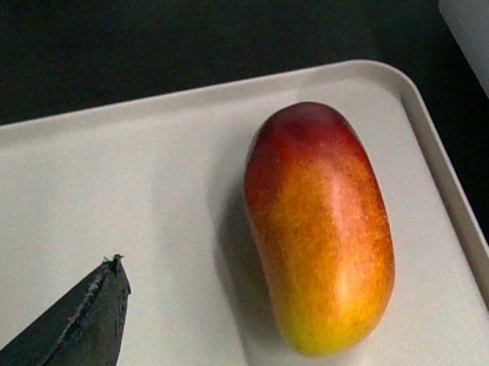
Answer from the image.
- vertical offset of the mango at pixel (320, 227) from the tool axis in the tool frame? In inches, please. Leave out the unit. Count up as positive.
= -2.8
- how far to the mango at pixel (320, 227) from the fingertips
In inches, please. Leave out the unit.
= 4.6
